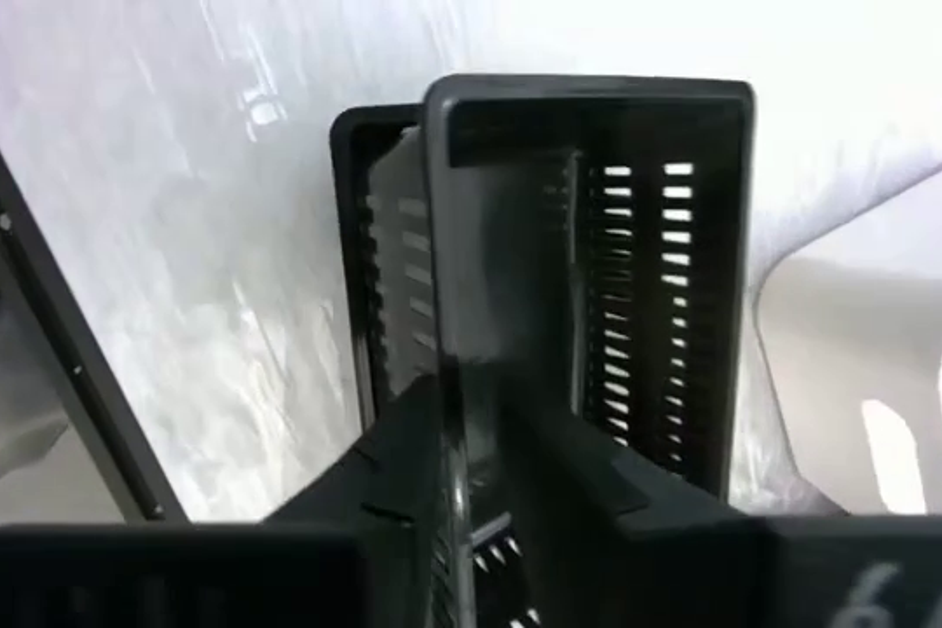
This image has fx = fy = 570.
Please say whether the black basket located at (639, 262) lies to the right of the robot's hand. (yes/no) yes
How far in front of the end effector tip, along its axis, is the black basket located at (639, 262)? 75 mm more.
